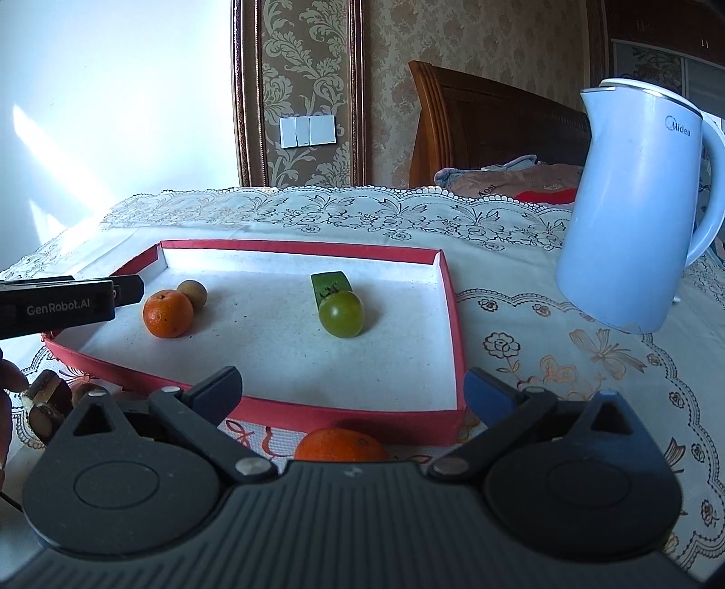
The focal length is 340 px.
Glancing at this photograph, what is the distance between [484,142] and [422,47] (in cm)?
44.7

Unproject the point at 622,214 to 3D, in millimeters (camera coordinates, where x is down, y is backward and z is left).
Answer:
(-64, -222, -236)

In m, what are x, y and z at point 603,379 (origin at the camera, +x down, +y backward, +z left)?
(0.068, -0.193, -0.185)

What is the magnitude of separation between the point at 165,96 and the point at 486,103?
1.175m

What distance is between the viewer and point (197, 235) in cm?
43.1

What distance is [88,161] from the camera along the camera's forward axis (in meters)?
0.653

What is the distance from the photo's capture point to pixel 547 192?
3.407ft

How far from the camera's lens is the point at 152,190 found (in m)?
0.790

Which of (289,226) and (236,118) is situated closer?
(289,226)

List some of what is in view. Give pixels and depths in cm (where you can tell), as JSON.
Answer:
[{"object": "green tomato", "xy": [341, 314], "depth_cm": 23.1}, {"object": "shallow red-rimmed cardboard tray", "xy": [453, 313], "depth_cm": 22.0}, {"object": "round orange mandarin", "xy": [168, 314], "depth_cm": 23.2}, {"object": "kiwi", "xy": [193, 293], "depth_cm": 26.7}, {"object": "lace-edged embroidered tablecloth", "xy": [567, 363]}, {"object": "pale blue glossy plastic kettle", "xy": [635, 204], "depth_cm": 20.9}]

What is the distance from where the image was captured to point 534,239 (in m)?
0.416

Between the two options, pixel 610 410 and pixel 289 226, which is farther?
pixel 289 226

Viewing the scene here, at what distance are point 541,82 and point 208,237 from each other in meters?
1.945

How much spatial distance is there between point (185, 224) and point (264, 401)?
0.422 meters

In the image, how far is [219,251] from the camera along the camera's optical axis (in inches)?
13.22

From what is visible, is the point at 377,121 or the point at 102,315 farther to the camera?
the point at 377,121

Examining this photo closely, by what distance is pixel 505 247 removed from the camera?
39.1 cm

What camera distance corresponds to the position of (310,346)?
0.239 metres
